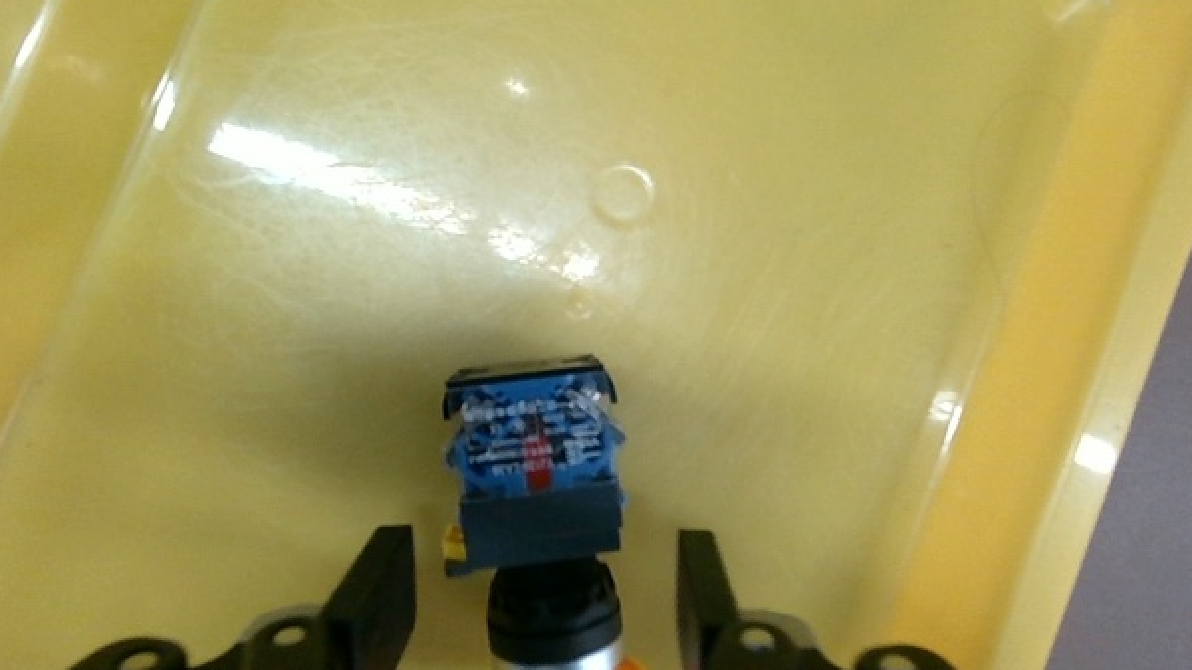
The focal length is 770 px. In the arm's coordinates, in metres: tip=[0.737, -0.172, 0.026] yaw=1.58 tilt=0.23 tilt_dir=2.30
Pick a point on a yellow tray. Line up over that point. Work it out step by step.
Yellow tray: at (814, 119)
Going straight down, the gripper lands at: (549, 571)
Error right in the picture ≈ 0.072 m
Error up in the picture ≈ 0.104 m
Picture right, in the arm's axes = (cos(yaw), sin(yaw)) = (cos(1.58), sin(1.58)) = (-0.009, 1.000)
Picture up, in the arm's axes = (-sin(yaw), cos(yaw)) = (-1.000, -0.009)
Move = error right × picture right + error up × picture up = 0.072 × (-0.009, 1.000) + 0.104 × (-1.000, -0.009) = (-0.105, 0.071) m
Target = tip + move = (0.737, -0.172) + (-0.105, 0.071) = (0.632, -0.101) m
Distance to move = √((-0.105)² + 0.071²) = 0.127 m
Lined up to begin with (within 0.02 m)? 0.127 ≥ 0.02, so no
